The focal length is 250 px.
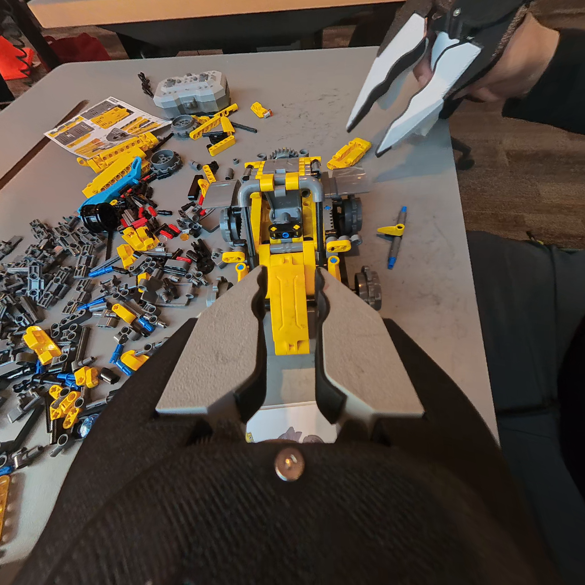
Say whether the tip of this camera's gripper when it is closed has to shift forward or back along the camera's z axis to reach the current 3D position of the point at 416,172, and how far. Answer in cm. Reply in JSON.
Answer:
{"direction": "forward", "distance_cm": 12.0}

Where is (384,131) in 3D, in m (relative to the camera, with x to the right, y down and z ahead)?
(0.116, -0.204, 0.311)

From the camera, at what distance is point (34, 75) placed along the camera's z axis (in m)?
2.237

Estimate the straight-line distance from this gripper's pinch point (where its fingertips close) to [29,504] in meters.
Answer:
0.237

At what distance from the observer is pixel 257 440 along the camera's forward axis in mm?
168

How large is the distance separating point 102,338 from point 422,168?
367 millimetres

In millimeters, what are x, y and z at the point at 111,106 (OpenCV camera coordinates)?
(-308, -317, 418)

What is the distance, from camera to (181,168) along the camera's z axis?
0.319m

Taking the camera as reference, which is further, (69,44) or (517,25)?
(69,44)

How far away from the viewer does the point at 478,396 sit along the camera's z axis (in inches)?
6.61

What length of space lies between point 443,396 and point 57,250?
35.7 centimetres

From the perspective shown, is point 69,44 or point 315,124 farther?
point 69,44

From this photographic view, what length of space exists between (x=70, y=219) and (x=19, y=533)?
28.5cm

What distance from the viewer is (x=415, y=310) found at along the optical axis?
0.659ft

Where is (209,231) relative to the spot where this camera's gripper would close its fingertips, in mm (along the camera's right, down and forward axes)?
(-88, -49, 107)

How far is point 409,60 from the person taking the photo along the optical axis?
23.4 centimetres

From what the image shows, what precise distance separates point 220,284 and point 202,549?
16.5cm

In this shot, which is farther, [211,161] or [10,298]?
[211,161]

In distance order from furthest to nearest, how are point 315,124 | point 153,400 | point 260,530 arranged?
1. point 315,124
2. point 153,400
3. point 260,530

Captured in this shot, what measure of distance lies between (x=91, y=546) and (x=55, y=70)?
84.2cm

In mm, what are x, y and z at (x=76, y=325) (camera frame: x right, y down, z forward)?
(-190, 29, 216)

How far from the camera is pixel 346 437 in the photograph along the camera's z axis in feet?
0.188

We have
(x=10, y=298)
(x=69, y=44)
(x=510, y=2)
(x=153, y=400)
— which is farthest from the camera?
(x=69, y=44)

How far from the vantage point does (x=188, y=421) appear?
0.061 m

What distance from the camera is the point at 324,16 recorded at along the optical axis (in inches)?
16.33

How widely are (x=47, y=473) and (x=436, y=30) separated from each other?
1.577 feet

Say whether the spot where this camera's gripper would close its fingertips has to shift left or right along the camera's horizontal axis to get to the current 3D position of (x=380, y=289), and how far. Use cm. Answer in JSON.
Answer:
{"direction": "right", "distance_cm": 6.2}
